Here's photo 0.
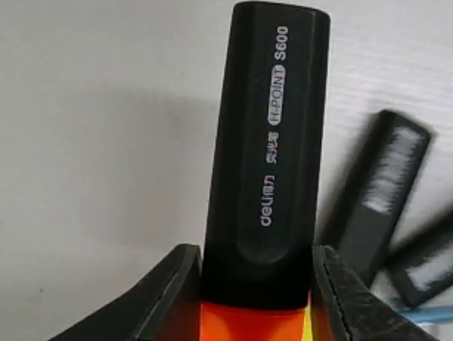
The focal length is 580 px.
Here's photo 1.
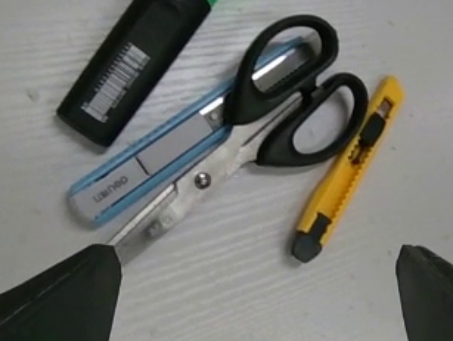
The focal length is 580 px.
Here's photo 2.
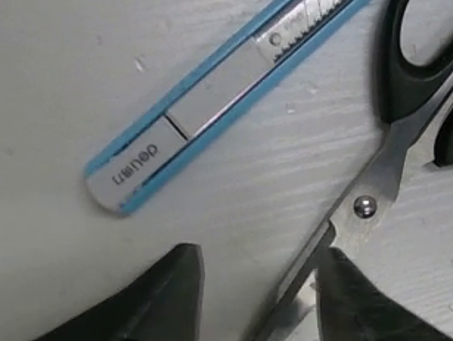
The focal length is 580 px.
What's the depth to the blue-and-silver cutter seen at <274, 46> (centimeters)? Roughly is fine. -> 17
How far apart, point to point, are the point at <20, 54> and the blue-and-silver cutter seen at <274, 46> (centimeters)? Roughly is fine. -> 7
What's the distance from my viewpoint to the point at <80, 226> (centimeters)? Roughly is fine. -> 17
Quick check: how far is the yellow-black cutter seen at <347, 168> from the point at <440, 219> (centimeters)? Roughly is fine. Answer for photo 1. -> 6
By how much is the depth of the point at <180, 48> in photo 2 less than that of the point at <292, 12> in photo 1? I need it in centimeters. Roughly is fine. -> 10
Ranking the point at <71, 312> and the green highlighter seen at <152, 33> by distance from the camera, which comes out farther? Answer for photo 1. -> green highlighter seen at <152, 33>
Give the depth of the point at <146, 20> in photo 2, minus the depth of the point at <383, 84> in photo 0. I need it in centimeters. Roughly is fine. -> -5
